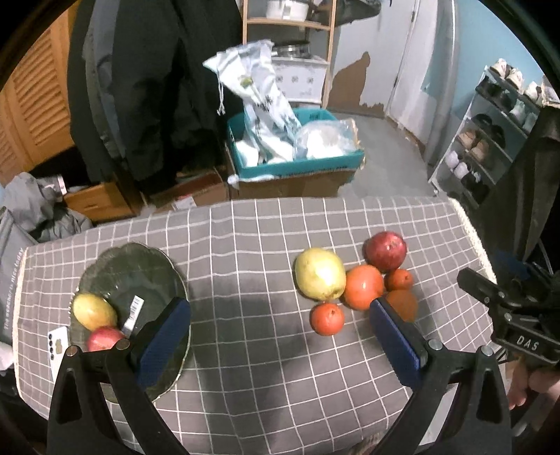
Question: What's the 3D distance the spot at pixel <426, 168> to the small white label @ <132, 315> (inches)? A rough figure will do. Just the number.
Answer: 66

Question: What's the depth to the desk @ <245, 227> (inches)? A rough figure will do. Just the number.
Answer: 14

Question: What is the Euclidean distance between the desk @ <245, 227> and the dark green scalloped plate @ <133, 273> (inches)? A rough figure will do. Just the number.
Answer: 8

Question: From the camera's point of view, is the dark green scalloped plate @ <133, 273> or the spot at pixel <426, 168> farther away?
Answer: spot at pixel <426, 168>

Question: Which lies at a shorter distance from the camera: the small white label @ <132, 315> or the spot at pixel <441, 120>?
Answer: small white label @ <132, 315>

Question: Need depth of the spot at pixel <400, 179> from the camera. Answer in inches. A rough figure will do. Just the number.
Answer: 42

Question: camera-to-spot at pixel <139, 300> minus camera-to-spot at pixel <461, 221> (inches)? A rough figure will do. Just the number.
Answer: -4

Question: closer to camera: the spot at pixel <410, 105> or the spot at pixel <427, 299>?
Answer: spot at pixel <427, 299>

